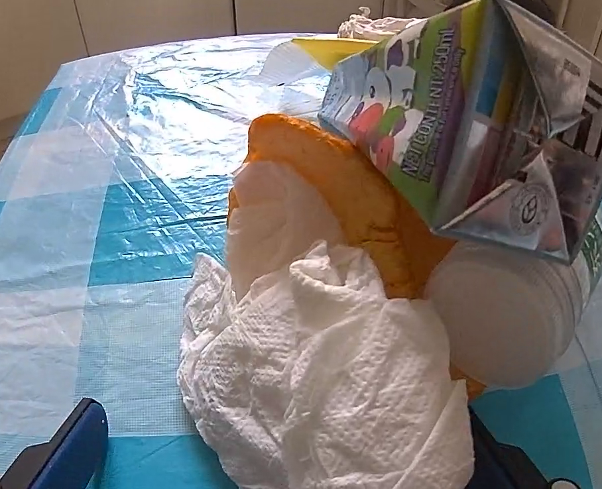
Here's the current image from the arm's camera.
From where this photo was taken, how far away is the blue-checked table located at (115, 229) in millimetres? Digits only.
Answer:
155
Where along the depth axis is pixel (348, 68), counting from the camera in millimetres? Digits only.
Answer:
116
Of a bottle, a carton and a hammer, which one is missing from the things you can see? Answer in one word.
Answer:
Hammer
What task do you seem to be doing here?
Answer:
I seem to be clearing used items and rubbish off a table.
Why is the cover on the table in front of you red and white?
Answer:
It's blue and white, not red.
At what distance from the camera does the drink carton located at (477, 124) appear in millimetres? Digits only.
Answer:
63
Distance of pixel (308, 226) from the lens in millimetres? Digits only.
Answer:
108
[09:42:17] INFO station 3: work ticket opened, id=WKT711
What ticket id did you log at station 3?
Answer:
The ticket id logged was WKT711.
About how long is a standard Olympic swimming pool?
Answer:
An Olympic swimming pool is 50 metres long.
